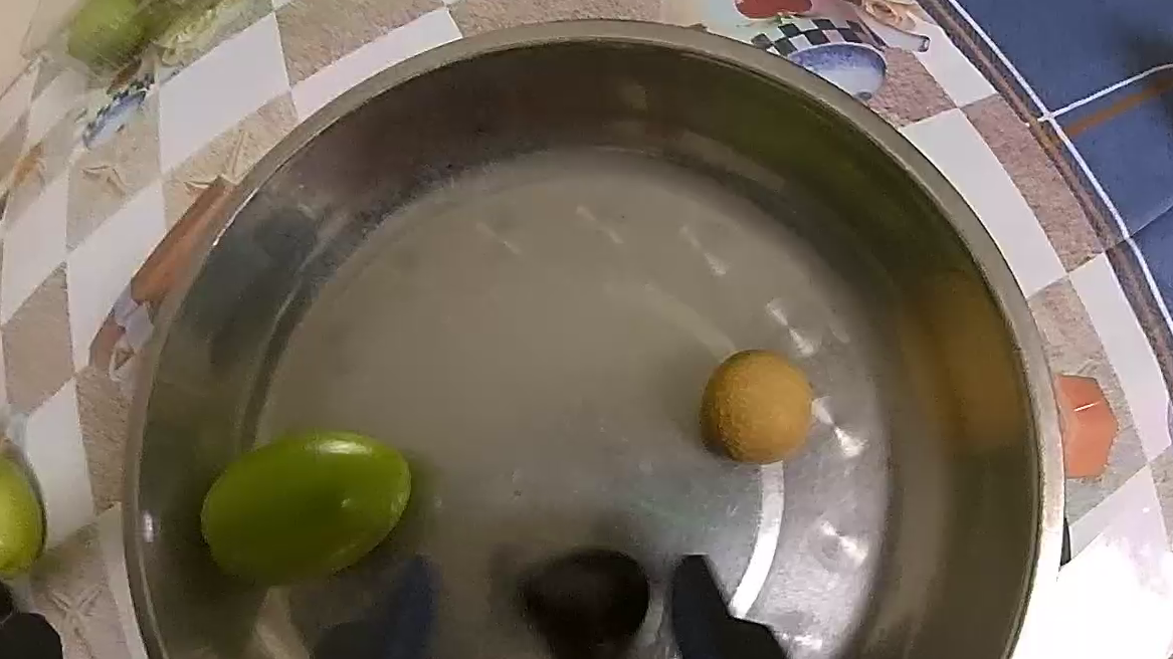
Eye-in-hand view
- For a robot that picked up the tan round fruit at x=756, y=407, which way would it carry it to reach the steel bowl at x=1022, y=367, left or right in the frame? Answer in JSON.
- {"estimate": "right"}
- I'm trying to figure out the layout here. Is the green mango on the left or the right of the tan round fruit at x=756, y=407 in the photo? Answer in JSON.
- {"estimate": "left"}
- Is the dark fruit at x=590, y=613 more than 7cm wide from edge to edge? Answer in JSON.
- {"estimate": false}
- Using the dark fruit at x=590, y=613 as the origin, is the green mango up or down along the image's vertical axis? Answer in JSON.
- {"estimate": "up"}
- With the steel bowl at x=1022, y=367 as reference, answer right or left: where is the dark fruit at x=590, y=613 in the image? Answer in JSON.
- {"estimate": "left"}
